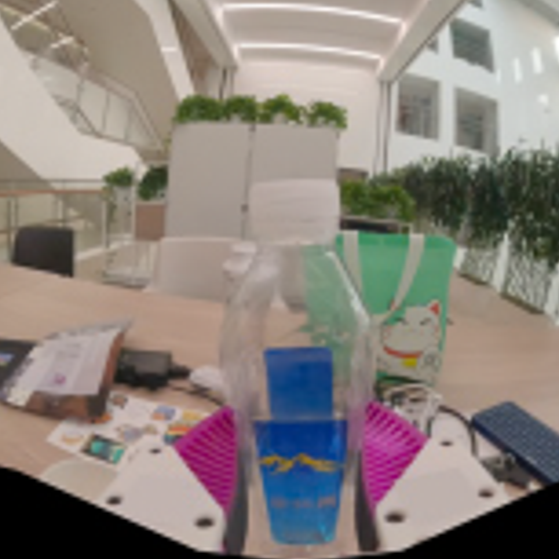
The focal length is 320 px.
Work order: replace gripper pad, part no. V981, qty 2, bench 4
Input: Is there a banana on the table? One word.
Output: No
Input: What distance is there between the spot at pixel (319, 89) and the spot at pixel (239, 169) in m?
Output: Roughly 5.90 m
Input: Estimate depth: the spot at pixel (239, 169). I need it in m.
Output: Roughly 2.77 m
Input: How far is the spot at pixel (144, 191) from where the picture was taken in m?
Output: Roughly 3.12 m
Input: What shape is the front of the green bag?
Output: The front of the green bag is roughly rectangular.
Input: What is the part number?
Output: The part number is V981.
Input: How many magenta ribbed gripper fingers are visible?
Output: Two magenta ribbed fingers are visible.
